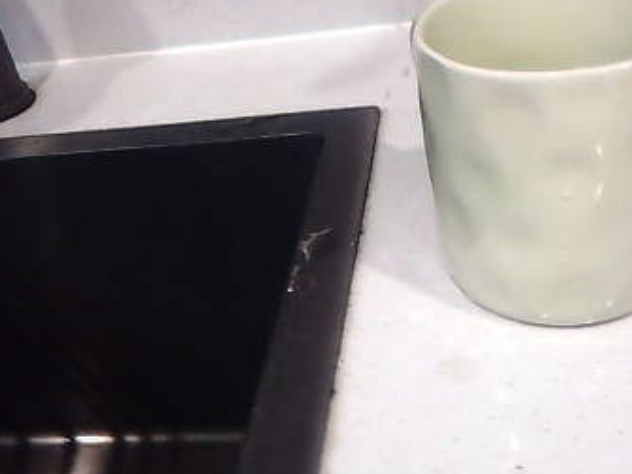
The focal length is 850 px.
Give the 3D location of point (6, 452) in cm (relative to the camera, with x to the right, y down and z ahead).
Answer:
(-19.8, 13.8, 54.6)

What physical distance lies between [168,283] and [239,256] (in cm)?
4.8

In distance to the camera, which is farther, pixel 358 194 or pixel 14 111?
pixel 14 111

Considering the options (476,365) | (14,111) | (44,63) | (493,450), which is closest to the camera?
(493,450)

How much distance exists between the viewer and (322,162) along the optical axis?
40.0cm

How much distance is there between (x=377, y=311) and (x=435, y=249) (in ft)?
0.135

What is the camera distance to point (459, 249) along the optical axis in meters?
0.294

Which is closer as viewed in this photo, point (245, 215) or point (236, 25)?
point (245, 215)

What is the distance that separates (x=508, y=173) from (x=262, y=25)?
0.321 m

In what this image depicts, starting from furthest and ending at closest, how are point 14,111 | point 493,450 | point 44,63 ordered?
point 44,63 → point 14,111 → point 493,450

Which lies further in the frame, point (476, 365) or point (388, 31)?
point (388, 31)

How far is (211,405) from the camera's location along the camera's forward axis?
1.723 feet

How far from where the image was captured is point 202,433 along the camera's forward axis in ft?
1.753

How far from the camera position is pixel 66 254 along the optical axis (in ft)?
1.568

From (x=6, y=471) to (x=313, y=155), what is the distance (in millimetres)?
288

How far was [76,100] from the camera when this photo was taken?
51.7 centimetres

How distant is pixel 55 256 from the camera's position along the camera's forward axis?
480 millimetres

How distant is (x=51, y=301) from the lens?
1.633ft

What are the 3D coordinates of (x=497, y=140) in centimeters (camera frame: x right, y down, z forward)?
(5.2, -2.8, 24.8)

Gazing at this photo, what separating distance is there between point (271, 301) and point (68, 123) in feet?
0.507

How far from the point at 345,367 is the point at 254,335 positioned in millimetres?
208

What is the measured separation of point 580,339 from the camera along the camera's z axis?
0.918ft

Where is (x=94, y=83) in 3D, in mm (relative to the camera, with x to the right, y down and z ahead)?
(-136, -94, 535)
